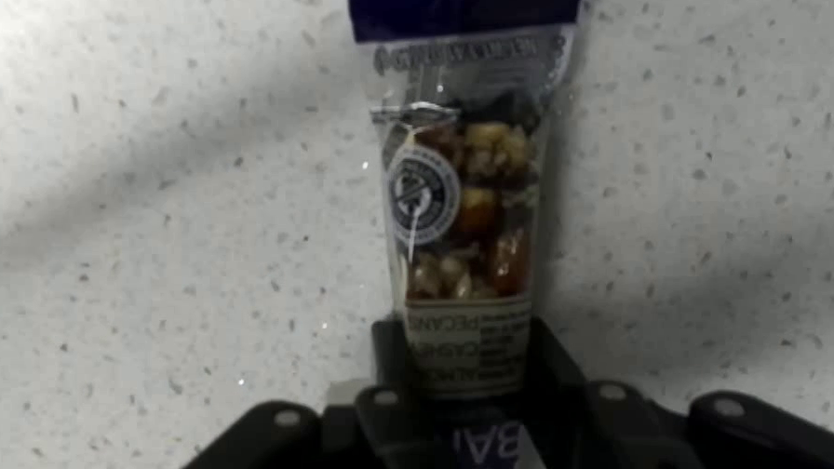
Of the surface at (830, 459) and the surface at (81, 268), the surface at (830, 459) is higher.
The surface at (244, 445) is 6 cm above the work surface.
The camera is 16 cm above the work surface.
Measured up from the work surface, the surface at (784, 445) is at 6 cm.
